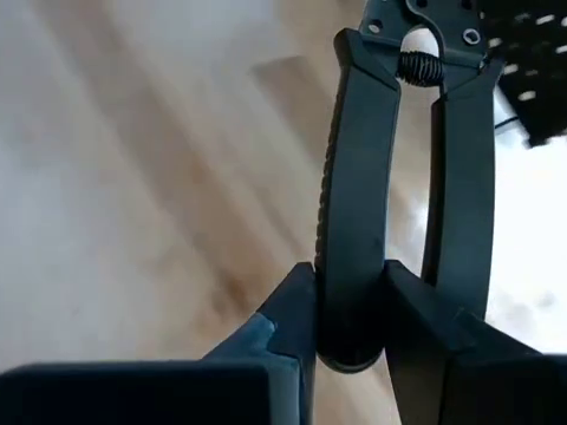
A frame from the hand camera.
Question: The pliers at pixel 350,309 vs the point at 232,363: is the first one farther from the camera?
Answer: yes

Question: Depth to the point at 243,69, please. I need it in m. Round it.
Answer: approx. 0.22 metres

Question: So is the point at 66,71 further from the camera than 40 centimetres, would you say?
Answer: no

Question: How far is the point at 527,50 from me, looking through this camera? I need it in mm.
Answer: approx. 273 millimetres

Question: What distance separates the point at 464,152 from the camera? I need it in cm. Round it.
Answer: approx. 10 centimetres

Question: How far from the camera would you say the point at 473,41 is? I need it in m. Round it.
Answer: approx. 0.11 metres

